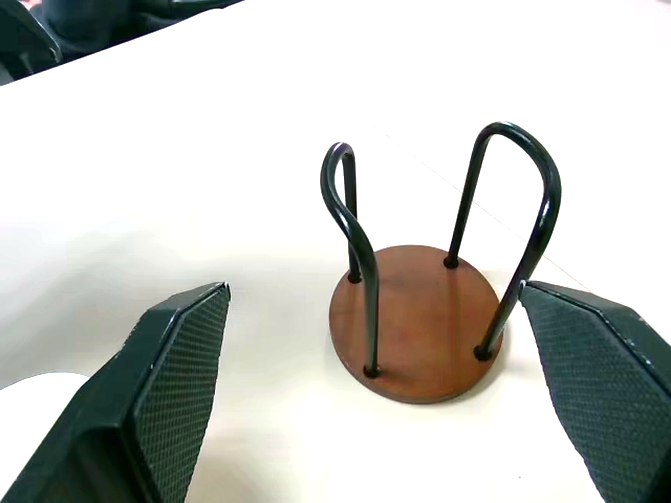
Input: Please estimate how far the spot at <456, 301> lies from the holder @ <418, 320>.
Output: 2.8cm.
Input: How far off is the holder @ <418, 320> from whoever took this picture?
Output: 24.9cm.
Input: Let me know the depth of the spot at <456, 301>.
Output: 25.6cm.
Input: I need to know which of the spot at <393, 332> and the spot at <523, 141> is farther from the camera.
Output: The spot at <393, 332>.
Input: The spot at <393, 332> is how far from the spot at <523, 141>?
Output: 12.9cm.
